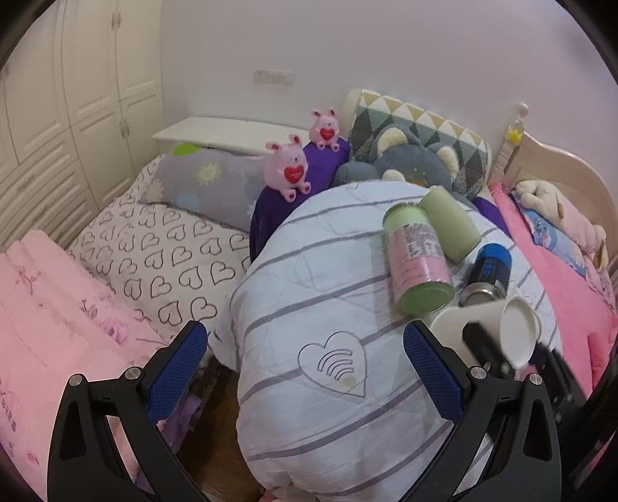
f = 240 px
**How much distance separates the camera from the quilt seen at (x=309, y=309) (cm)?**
22.5 cm or so.

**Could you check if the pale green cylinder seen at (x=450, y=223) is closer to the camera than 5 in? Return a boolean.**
False

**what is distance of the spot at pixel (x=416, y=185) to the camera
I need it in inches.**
17.2 in or so.

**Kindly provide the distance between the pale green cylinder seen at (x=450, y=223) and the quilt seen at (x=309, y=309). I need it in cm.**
approx 22.2 cm

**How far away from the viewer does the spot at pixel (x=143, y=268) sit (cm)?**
It's 69.3 cm away.

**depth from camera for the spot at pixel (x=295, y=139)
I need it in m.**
I'd estimate 0.526 m.

